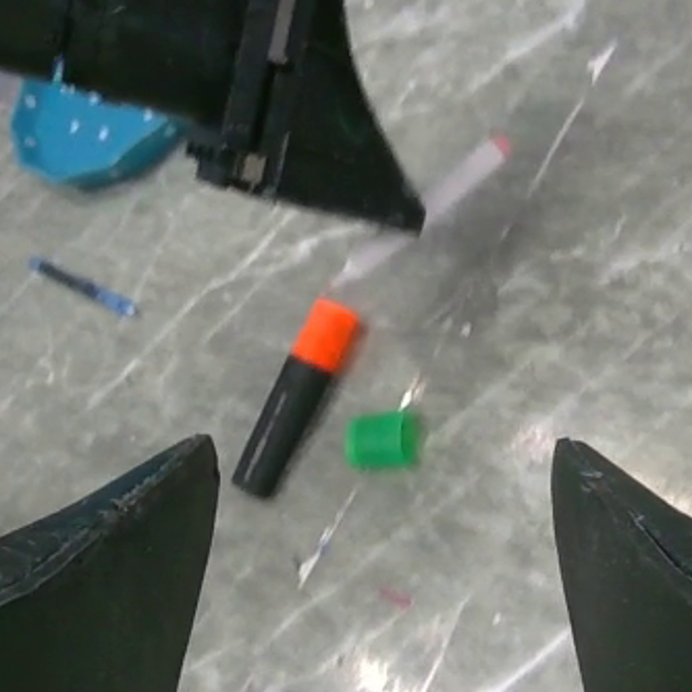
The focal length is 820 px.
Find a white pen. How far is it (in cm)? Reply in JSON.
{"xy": [487, 156], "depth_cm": 41.1}
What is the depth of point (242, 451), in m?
0.433
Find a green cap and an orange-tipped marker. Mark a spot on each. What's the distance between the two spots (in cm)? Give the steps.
Green cap: pixel (381, 441), depth: about 38.0 cm
Orange-tipped marker: pixel (325, 341), depth: about 41.6 cm
Offset across the image: about 5.6 cm
Depth offset = 41.6 - 38.0 = 3.6 cm
Total distance = sqrt(offset across the image^2 + depth offset^2) = sqrt(5.6^2 + 3.6^2) = 6.7 cm
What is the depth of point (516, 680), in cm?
32.8
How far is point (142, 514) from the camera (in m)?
0.110
